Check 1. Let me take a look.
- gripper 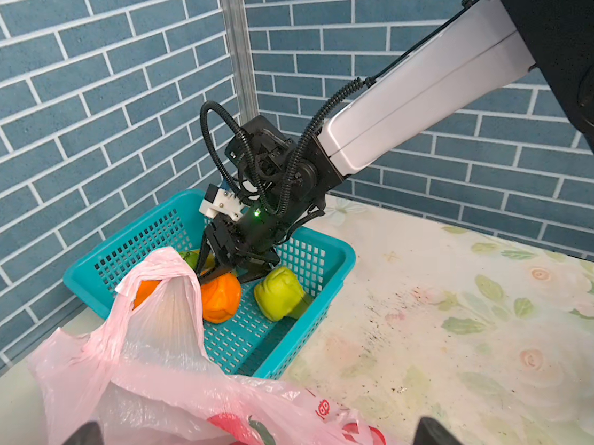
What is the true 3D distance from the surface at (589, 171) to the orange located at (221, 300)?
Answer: 22.4 inches.
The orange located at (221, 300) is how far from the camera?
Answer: 19.5 inches.
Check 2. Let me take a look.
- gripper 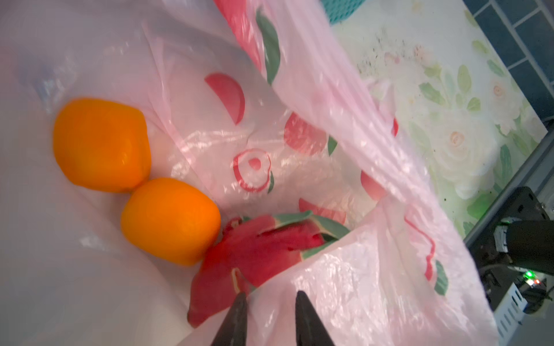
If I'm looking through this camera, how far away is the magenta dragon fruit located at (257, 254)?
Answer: 5.2 inches.
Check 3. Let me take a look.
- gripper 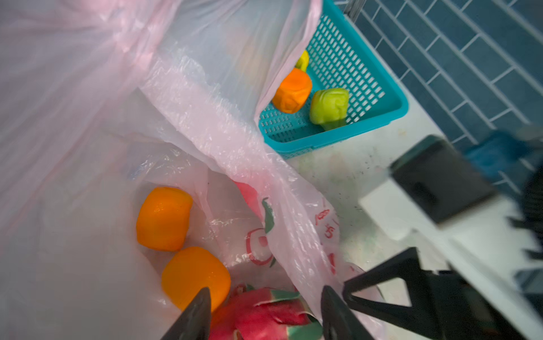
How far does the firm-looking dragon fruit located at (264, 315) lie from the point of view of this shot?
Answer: 7.1 inches.
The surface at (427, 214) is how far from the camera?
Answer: 3.5 inches.
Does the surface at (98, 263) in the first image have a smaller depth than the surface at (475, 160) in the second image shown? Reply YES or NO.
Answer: NO.
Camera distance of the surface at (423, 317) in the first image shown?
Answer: 20.7 inches.
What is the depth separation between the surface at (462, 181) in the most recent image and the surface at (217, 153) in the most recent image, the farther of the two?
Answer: 2.5 inches.
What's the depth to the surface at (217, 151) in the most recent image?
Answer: 5.6 inches.
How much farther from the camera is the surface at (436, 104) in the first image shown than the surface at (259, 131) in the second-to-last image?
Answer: 3.1 inches.
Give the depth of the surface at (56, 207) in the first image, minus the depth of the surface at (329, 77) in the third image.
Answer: 5.4 inches.
